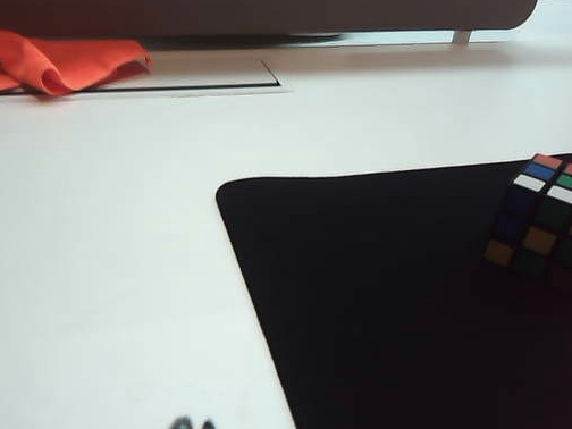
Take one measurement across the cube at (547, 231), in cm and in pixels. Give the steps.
True size ~ 7.8 cm
Edge pixels: (532, 279), (570, 163)
Size in the image = sqrt((570 - 532)**2 + (279 - 163)**2) = 122 px
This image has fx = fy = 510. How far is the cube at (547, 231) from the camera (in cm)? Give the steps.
Distance from the camera = focal length * true size / size in the image = 510 * 7.8 / 122 = 32.6 cm
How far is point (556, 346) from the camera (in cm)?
28.6
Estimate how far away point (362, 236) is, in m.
0.365
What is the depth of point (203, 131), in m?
0.496
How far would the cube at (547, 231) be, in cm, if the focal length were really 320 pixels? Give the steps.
Distance from the camera = focal length * true size / size in the image = 320 * 7.8 / 122 = 20.5 cm
